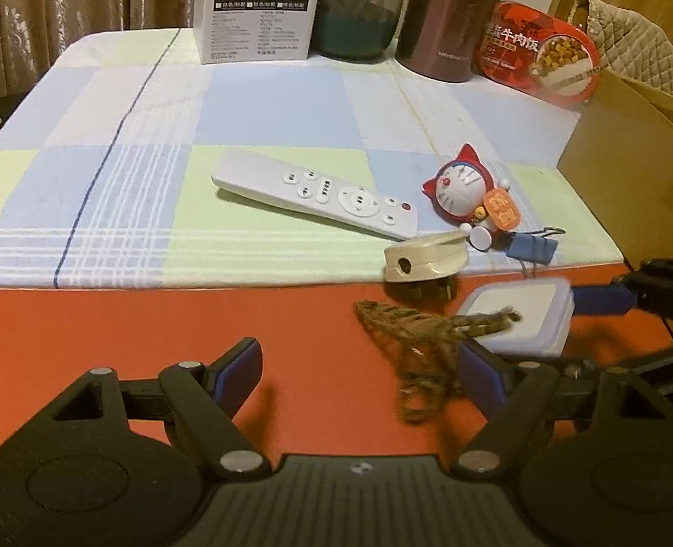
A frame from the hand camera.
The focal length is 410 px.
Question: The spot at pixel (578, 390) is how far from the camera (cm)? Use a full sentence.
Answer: From where the picture was taken, the spot at pixel (578, 390) is about 8.5 cm away.

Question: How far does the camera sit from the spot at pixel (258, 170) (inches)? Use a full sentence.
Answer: Measured from the camera, the spot at pixel (258, 170) is 10.7 in away.

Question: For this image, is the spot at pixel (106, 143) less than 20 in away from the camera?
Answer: yes

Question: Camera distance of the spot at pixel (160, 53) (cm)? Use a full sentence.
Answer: The estimated depth of the spot at pixel (160, 53) from the camera is 41.3 cm.

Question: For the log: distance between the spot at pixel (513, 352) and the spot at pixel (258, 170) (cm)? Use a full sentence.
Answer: The direct distance between the spot at pixel (513, 352) and the spot at pixel (258, 170) works out to 19.9 cm.

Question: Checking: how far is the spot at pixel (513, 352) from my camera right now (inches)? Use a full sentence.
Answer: The camera is separated from the spot at pixel (513, 352) by 6.9 in.

